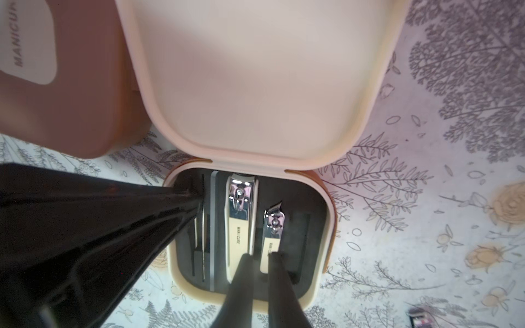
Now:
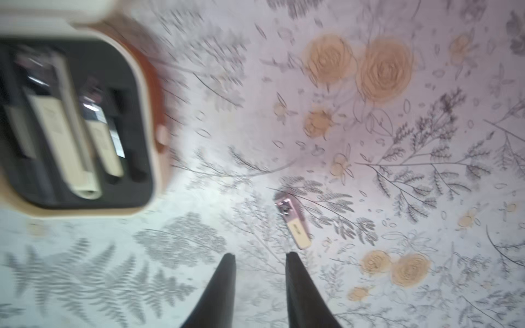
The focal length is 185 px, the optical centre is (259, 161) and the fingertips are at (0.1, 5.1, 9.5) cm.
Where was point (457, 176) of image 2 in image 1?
out of view
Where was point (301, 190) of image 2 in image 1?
[440, 311]
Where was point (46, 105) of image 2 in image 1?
[238, 224]
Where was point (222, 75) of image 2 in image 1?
[392, 202]
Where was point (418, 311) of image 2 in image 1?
out of view
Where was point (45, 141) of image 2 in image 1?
[221, 244]
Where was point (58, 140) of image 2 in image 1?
[235, 247]
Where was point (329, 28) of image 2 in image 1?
out of view
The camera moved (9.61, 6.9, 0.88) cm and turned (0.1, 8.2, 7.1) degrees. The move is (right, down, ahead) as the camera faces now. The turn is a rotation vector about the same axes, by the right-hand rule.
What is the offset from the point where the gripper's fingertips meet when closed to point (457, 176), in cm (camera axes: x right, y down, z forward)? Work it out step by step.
Same point in image 1: out of view, so can't triangulate
Depth ~ 15.9 cm
Right of the camera = (x - centre x) * depth / focal length = (457 - 259) * 15.9 / 185 = 17.0 cm
Down from the camera = (y - centre y) * depth / focal length = (176 - 161) * 15.9 / 185 = 1.3 cm
From the fingertips = (right, down, depth) - fingertips = (17.0, 1.3, 15.9) - (0.1, 5.1, 9.5) = (16.9, -3.8, 6.4) cm
Between the fingers? no
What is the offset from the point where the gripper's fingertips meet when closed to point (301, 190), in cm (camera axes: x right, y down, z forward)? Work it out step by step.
Same point in image 1: (440, 311)
Lens distortion: small
Corrected for the turn = (440, 311) rotated by (-0.1, -8.2, -7.1) degrees = (409, 274)
Parallax in x = 409 - 301 = 108 px
Pixels from centre = 409 - 259 = 150 px
Depth = (focal length * move right - pixels from centre * move ahead) / parallax = (185 * 9.61 - 150 * 0.88) / 108 = (1777.85 - 132) / 108 = 1645.85 / 108 = 15.2 cm
Right of the camera ~ 3.5 cm
Down from the camera ~ 2.2 cm
From the fingertips = (right, down, depth) - fingertips = (3.5, 2.2, 15.2) - (0.1, 5.1, 9.5) = (3.4, -2.9, 5.7) cm
Between the fingers? no
